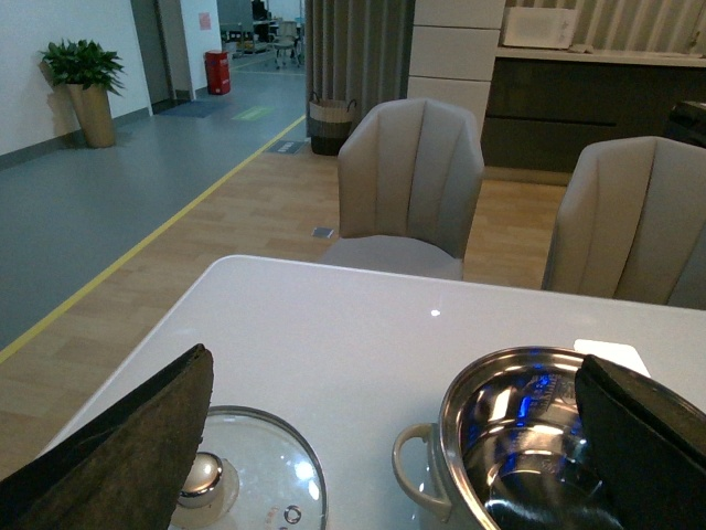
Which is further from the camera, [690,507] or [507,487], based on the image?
[507,487]

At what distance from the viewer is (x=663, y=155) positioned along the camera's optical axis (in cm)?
101.5

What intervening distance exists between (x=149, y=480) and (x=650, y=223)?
1.258 meters

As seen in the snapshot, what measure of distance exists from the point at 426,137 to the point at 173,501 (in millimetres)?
1317

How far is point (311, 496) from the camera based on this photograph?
43.9cm

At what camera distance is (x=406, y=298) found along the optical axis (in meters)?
0.761

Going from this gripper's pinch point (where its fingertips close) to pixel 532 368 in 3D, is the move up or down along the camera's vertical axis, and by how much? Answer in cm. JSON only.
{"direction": "down", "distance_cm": 7.1}

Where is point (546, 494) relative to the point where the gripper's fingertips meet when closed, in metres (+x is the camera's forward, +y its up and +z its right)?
(0.307, -0.186, 0.173)

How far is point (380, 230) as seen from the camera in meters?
1.497

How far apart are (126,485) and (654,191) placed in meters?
1.251

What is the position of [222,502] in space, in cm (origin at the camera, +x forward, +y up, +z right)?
(39.7, -21.0, -11.8)

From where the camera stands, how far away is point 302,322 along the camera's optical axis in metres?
0.698

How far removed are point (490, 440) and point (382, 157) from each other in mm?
1079

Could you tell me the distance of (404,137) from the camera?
1322 mm

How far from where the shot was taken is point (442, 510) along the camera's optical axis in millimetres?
329

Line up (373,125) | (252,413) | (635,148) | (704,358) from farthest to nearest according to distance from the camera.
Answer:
(373,125) > (635,148) > (704,358) > (252,413)

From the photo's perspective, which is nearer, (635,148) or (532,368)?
(532,368)

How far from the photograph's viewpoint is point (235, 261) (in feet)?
2.812

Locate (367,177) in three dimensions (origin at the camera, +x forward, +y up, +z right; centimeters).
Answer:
(138.4, 29.7, 4.8)

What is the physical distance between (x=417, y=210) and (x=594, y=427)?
137.4cm

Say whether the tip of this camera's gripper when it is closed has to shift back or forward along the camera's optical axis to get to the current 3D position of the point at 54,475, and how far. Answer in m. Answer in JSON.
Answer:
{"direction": "back", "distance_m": 0.040}

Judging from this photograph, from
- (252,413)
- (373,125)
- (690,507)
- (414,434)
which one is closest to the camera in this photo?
(690,507)

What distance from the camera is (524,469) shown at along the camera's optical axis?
1.379 ft

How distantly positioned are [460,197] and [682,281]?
0.589 m

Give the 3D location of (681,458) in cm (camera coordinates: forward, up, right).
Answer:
(7.1, -3.1, 5.4)

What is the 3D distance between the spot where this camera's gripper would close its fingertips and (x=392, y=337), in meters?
0.576

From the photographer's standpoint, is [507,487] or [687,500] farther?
[507,487]
